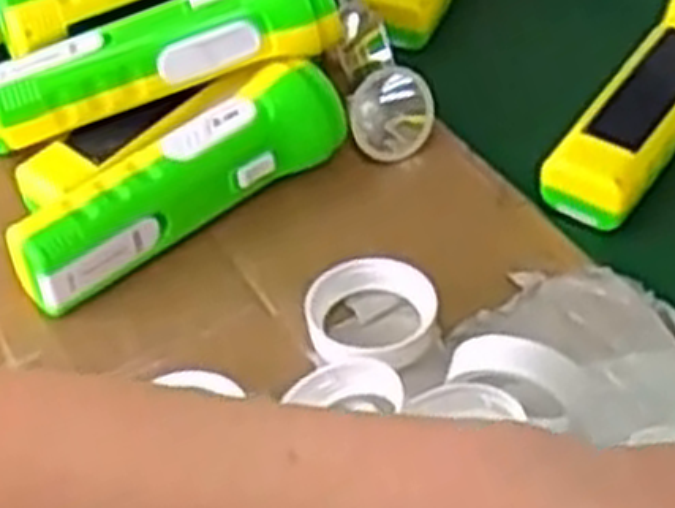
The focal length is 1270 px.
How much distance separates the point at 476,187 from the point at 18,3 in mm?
224

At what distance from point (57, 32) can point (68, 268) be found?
121mm

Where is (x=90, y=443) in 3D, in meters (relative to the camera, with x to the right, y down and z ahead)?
(-0.062, 0.048, 0.317)

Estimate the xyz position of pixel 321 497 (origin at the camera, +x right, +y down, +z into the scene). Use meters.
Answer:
(-0.004, 0.060, 0.313)

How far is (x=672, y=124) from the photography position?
1.881 feet

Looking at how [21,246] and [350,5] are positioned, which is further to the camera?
[350,5]

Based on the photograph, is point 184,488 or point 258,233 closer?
point 184,488

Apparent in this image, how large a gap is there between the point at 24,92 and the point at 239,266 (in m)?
0.122

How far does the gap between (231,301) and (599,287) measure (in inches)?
6.10

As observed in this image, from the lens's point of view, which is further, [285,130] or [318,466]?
[285,130]

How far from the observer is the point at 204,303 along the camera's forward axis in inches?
21.27

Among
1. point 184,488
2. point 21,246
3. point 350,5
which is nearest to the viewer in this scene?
point 184,488

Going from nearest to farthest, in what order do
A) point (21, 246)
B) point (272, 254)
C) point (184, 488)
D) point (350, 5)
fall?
point (184, 488), point (21, 246), point (272, 254), point (350, 5)

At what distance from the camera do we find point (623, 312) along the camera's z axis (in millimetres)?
529

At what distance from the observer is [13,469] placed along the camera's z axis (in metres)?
0.309

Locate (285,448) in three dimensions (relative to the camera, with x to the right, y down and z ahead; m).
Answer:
(-0.013, 0.050, 0.324)

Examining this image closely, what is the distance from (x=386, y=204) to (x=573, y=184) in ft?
0.274

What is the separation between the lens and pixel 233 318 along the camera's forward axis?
533 mm

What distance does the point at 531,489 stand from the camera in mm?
314

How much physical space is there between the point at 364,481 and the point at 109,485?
0.207ft

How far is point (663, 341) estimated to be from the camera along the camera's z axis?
517mm

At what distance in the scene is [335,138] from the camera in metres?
0.576

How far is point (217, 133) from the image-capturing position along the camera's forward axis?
55.2cm
